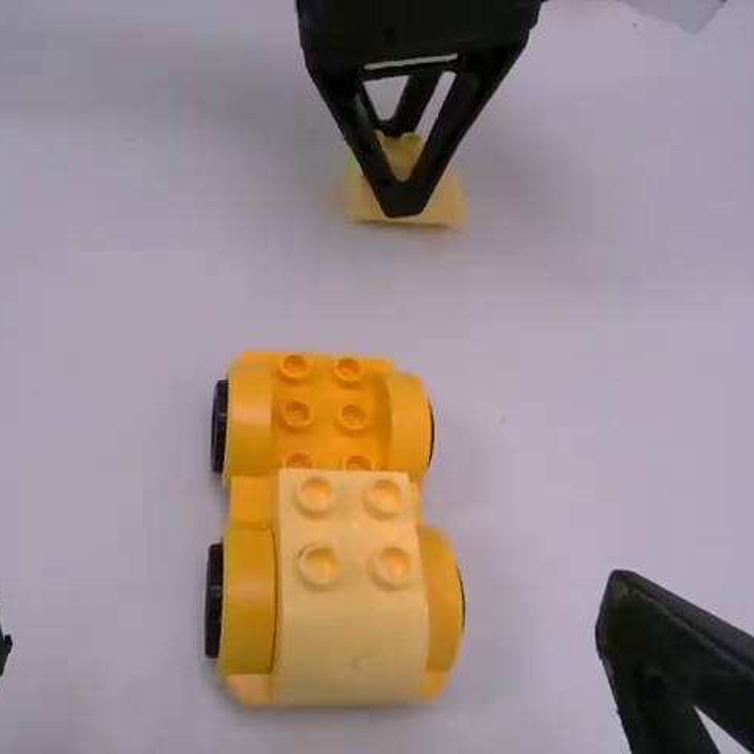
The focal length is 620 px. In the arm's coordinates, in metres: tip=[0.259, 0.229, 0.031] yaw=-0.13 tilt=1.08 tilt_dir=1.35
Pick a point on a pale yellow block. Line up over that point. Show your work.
Pale yellow block: at (354, 611)
Where the gripper would land: (266, 667)
Offset right in the image ≈ 0.017 m
Offset up in the image ≈ 0.009 m
Image right, in the arm's axes = (cos(yaw), sin(yaw)) = (cos(-0.13), sin(-0.13)) = (0.992, -0.130)
Image up, in the arm's axes = (-sin(yaw), cos(yaw)) = (0.130, 0.992)
Move = offset right · image right + offset up · image up = 0.017 · (0.992, -0.130) + 0.009 · (0.130, 0.992) = (0.018, 0.007) m
Target = tip + move = (0.259, 0.229) + (0.018, 0.007) = (0.277, 0.236) m
Length of the move = √(0.018² + 0.007²) = 0.019 m
Lined up to begin with (within 0.02 m)? 0.019 < 0.02, so yes
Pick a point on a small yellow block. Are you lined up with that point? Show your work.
Small yellow block: at (445, 208)
Where the gripper would land: (266, 667)
Offset right in the image ≈ 0.073 m
Offset up in the image ≈ 0.184 m
Image right, in the arm's axes = (cos(yaw), sin(yaw)) = (cos(-0.13), sin(-0.13)) = (0.992, -0.130)
Image up, in the arm's axes = (-sin(yaw), cos(yaw)) = (0.130, 0.992)
Move = offset right · image right + offset up · image up = 0.073 · (0.992, -0.130) + 0.184 · (0.130, 0.992) = (0.096, 0.173) m
Target = tip + move = (0.259, 0.229) + (0.096, 0.173) = (0.355, 0.402) m
Length of the move = √(0.096² + 0.173²) = 0.198 m
Lined up (within 0.02 m)? 0.198 ≥ 0.02, so no
